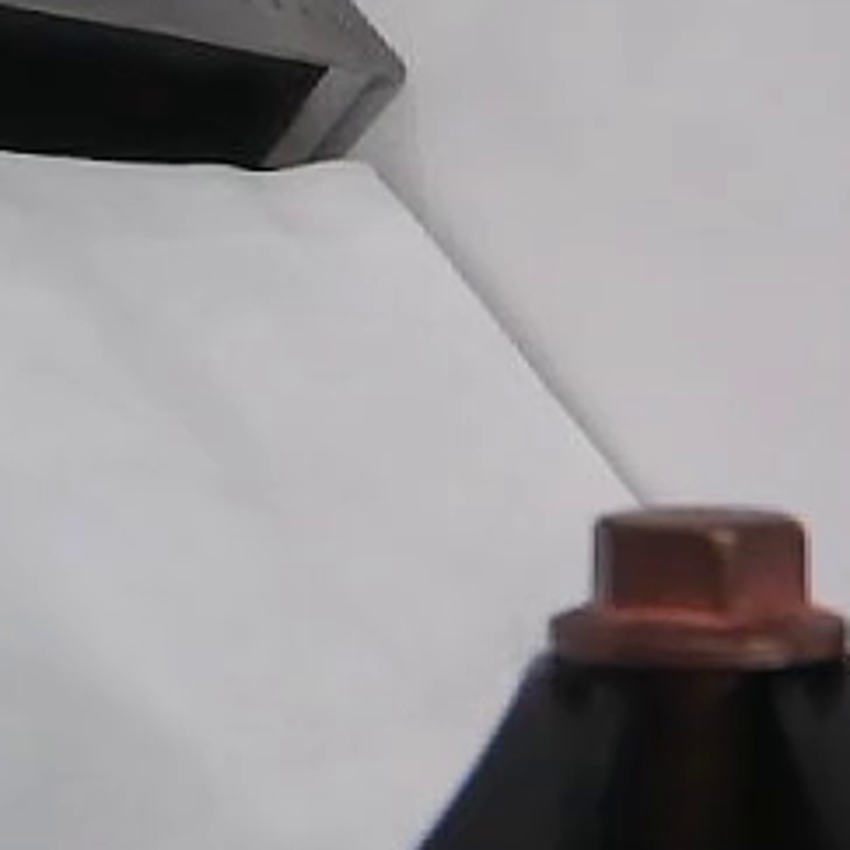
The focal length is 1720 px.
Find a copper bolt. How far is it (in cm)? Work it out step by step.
Position in the image: (704, 585)
Opposite edges: (699, 508), (699, 669)
Size in the image = 669 − 508 = 161 px
Real size ≈ 1.1 cm
Distance = focal length × real size ÷ size in the image = 1720 × 1.1 ÷ 161 = 11.8 cm
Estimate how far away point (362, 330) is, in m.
0.859
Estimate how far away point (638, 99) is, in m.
0.920
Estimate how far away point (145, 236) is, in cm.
78.0
